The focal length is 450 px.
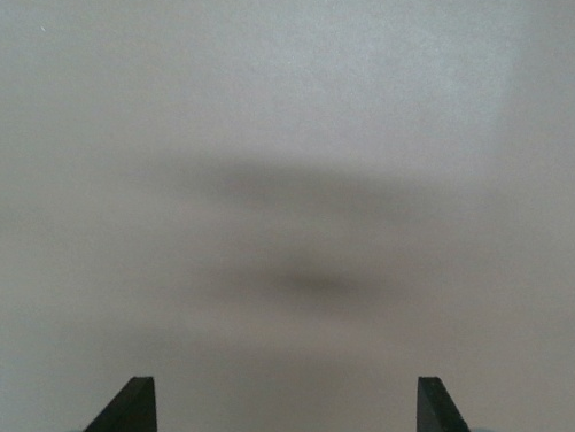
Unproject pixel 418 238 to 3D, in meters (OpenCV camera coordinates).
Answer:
(0.115, 0.020, 0.383)

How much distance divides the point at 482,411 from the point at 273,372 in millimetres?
204

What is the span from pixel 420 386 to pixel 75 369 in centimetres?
41.0

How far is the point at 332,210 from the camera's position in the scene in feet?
1.267

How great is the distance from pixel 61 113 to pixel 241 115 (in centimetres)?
15.8

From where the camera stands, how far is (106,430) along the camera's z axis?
0.120 m

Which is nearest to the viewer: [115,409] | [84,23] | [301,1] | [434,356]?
[115,409]

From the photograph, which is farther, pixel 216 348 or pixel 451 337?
pixel 216 348

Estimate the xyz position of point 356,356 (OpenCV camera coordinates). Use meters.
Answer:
(0.065, 0.132, 0.413)

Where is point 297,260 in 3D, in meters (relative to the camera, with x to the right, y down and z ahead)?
(0.010, 0.040, 0.399)

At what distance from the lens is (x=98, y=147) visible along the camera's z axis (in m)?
0.398

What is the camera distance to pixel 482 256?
14.94 inches

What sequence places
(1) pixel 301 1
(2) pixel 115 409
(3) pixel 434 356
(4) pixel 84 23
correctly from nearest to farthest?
(2) pixel 115 409
(1) pixel 301 1
(4) pixel 84 23
(3) pixel 434 356

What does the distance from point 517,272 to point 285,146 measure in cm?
23.2

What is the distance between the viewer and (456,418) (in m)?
0.117

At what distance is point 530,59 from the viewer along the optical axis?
0.341m

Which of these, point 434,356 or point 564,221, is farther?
point 434,356

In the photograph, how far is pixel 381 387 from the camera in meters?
0.417

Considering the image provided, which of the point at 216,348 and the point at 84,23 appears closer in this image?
the point at 84,23

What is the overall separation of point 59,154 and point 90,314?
152 millimetres

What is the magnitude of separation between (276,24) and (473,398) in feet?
1.244

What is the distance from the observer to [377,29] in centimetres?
35.0

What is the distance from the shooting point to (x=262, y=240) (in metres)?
0.399
